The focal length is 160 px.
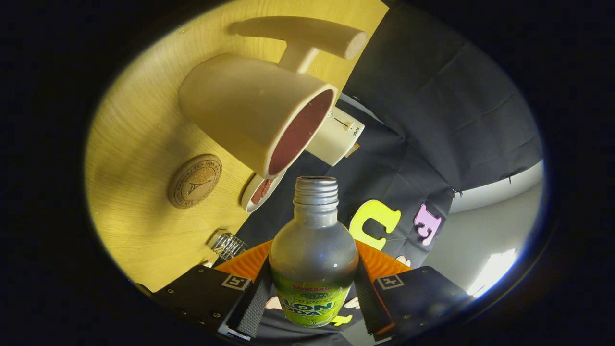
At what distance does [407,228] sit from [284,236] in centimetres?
100.9

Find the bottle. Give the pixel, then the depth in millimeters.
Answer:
[312, 259], 83 millimeters

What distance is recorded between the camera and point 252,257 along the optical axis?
0.326 ft

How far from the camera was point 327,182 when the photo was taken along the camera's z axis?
0.095 metres

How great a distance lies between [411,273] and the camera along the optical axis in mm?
65

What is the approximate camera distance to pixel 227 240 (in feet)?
1.101

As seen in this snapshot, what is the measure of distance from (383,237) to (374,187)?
336mm

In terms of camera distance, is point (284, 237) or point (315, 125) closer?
point (284, 237)

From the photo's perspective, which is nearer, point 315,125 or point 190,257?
point 315,125

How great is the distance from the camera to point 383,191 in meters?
0.815

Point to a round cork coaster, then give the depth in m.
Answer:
(194,181), 0.156 m

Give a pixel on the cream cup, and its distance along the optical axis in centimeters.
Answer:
[250,110], 6.0 centimeters

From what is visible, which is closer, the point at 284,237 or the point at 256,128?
the point at 256,128

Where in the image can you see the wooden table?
[139, 119]

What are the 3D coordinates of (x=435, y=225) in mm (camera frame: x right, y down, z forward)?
(967, 413, 892)

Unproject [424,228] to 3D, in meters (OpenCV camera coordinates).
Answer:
(0.820, 0.409, 0.861)

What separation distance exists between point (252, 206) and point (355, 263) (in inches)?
14.76

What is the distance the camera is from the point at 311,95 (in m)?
0.062

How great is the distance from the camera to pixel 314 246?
0.087 metres

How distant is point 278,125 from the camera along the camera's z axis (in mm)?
60

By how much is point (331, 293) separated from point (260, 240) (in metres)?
0.658
